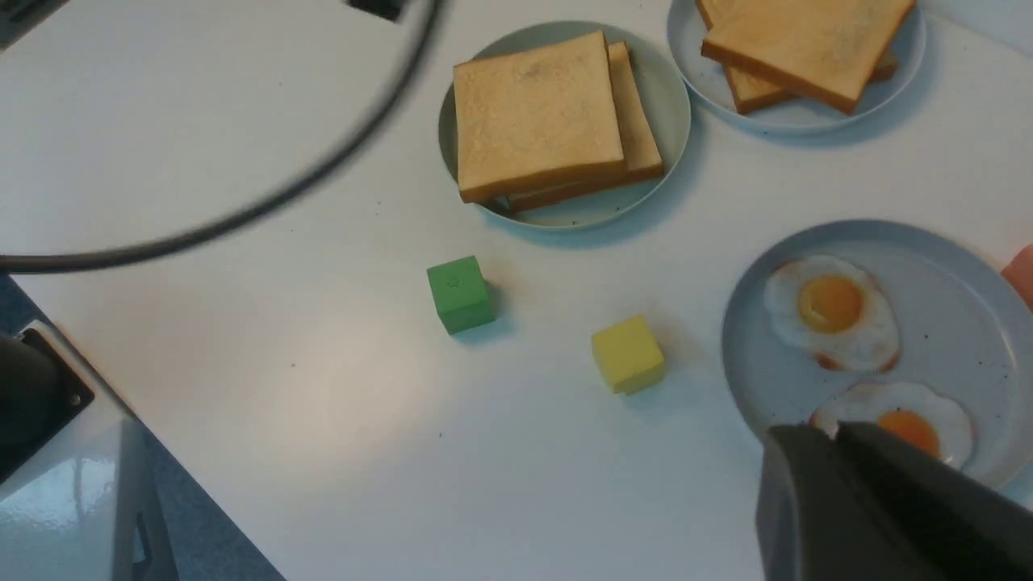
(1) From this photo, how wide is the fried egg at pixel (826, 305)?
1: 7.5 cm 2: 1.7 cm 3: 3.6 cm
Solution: 1
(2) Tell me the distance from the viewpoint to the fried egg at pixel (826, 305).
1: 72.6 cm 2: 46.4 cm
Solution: 2
